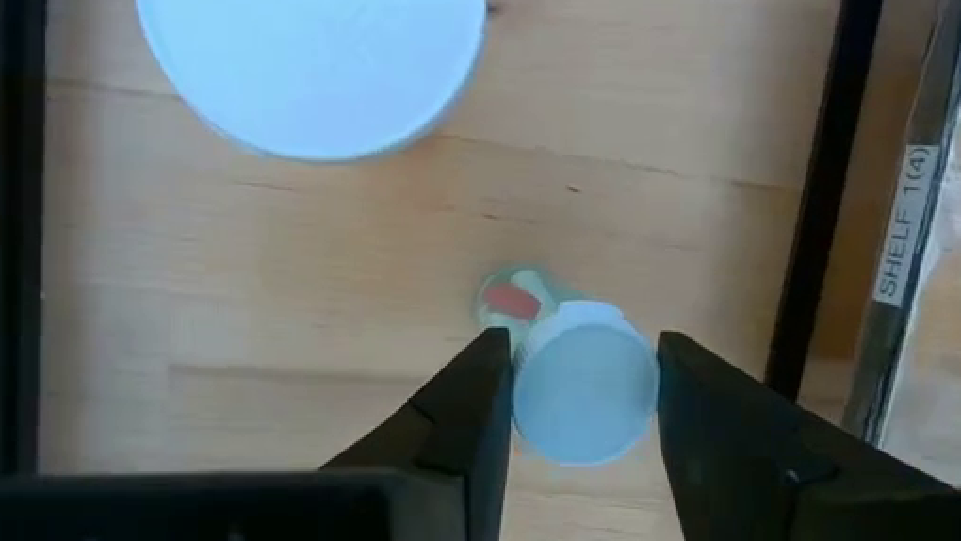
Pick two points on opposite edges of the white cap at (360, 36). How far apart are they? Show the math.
Real span ≈ 4.3 cm
Endpoints: (146, 36), (481, 36)
Span in pixels = 481 - 146 = 335 px
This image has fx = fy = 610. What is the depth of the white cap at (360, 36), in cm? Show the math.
Depth = focal length * real span / span in pixels = 610 * 4.3 / 335 = 7.8 cm
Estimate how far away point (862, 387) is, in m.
0.137
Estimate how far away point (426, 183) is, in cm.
15.3
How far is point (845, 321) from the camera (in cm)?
17.6
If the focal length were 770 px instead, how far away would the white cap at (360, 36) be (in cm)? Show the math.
Depth = focal length * real span / span in pixels = 770 * 4.3 / 335 = 9.9 cm
